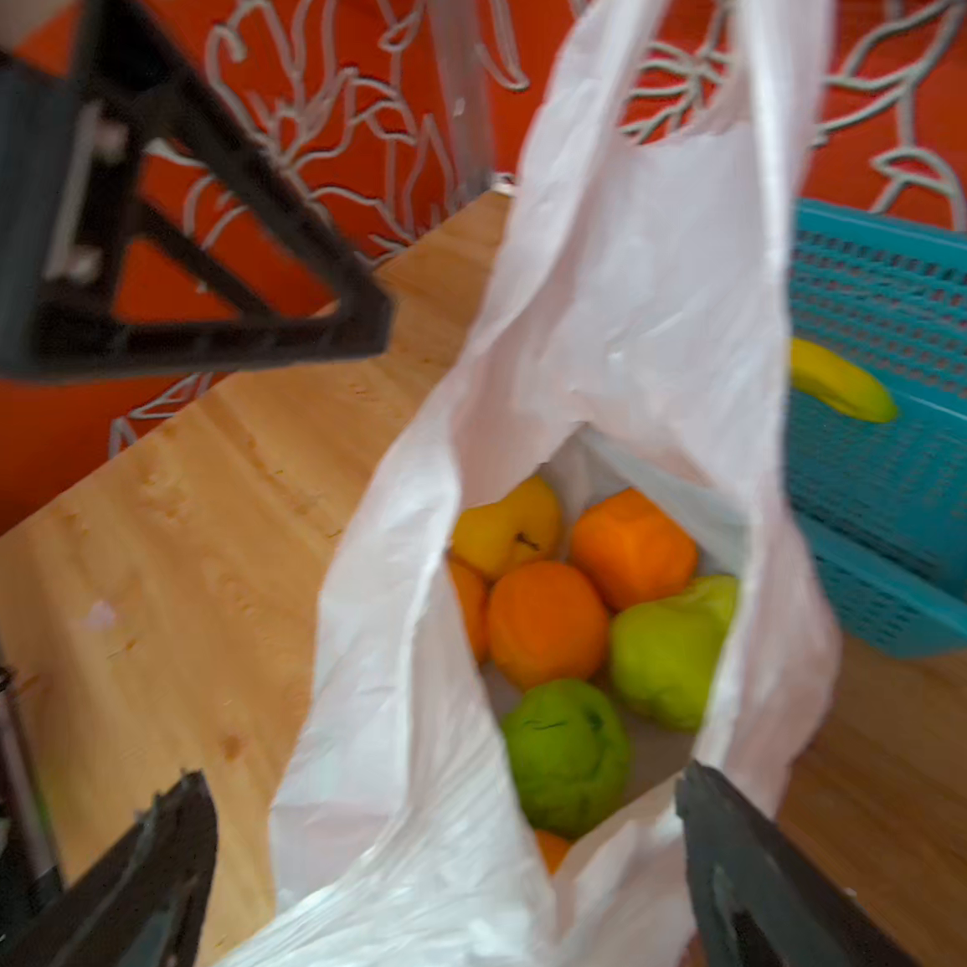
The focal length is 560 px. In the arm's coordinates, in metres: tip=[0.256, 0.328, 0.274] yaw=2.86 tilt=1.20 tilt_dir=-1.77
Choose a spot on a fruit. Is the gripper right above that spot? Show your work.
Fruit: pixel (570, 635)
Spot straight below the gripper: (520, 890)
Gap right in the picture ≈ 0.028 m
Gap up in the picture ≈ 0.125 m
Picture right, in the arm's axes = (cos(yaw), sin(yaw)) = (cos(2.86), sin(2.86)) = (-0.961, 0.278)
Picture up, in the arm's axes = (-sin(yaw), cos(yaw)) = (-0.278, -0.961)
Move = gap right * picture right + gap up * picture up = 0.028 * (-0.961, 0.278) + 0.125 * (-0.278, -0.961) = (-0.062, -0.112) m
Target = tip + move = (0.256, 0.328) + (-0.062, -0.112) = (0.194, 0.216) m
Length of the move = sqrt((-0.062)^2 + (-0.112)^2) = 0.128 m
Lined up (within 0.02 m)? 0.128 >= 0.02, so no
